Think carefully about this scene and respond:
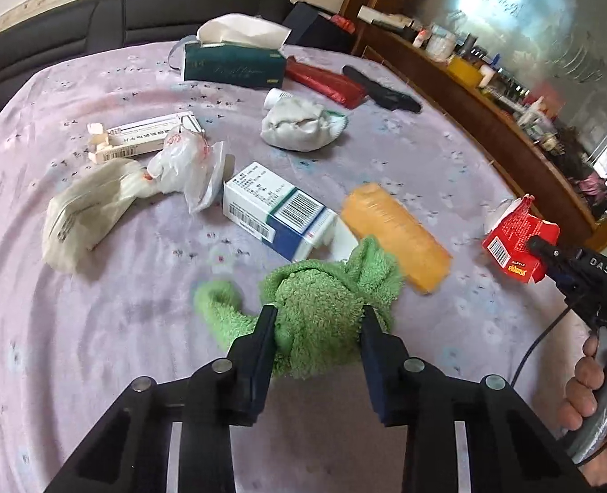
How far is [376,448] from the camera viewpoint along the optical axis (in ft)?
0.45

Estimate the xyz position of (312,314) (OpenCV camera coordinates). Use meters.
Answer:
(0.004, 0.029, 0.113)

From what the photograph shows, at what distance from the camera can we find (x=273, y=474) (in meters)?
0.12

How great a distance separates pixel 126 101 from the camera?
249 mm

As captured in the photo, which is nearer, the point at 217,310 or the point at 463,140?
the point at 217,310

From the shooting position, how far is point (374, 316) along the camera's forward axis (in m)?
0.11

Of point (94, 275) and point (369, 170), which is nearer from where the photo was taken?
point (94, 275)

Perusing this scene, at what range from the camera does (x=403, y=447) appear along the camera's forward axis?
0.457 feet

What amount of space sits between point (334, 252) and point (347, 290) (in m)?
0.08

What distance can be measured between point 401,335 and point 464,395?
0.13 metres

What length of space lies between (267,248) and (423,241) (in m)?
0.12

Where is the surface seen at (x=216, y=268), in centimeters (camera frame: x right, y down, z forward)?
(-6.1, 1.5, 18.3)

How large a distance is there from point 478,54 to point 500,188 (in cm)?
56.8

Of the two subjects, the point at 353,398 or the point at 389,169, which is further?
the point at 389,169

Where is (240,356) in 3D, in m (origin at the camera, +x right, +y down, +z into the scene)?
(-0.021, 0.036, 0.084)

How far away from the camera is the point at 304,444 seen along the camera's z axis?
13.2 cm

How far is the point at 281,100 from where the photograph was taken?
0.811 ft

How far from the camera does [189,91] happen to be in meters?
0.28

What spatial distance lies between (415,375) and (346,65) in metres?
0.58

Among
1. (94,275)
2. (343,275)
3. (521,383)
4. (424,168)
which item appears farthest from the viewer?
(424,168)

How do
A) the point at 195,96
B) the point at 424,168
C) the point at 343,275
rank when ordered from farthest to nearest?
the point at 424,168
the point at 195,96
the point at 343,275

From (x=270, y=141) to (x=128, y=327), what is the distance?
214mm

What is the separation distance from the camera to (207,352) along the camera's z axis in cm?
15.0
